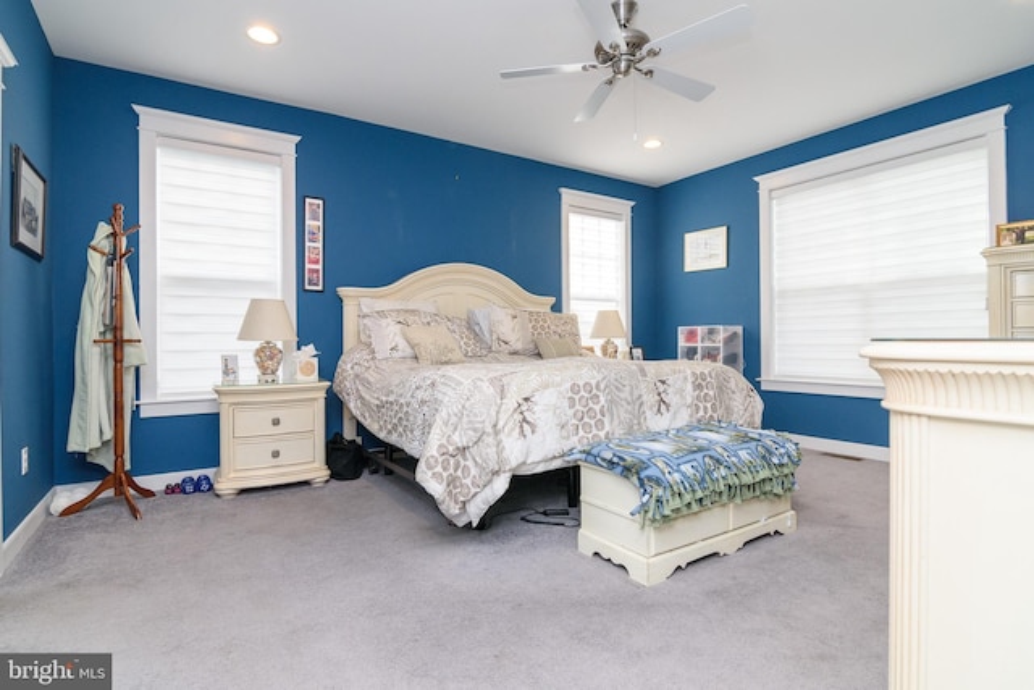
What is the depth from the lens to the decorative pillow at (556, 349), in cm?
427.3
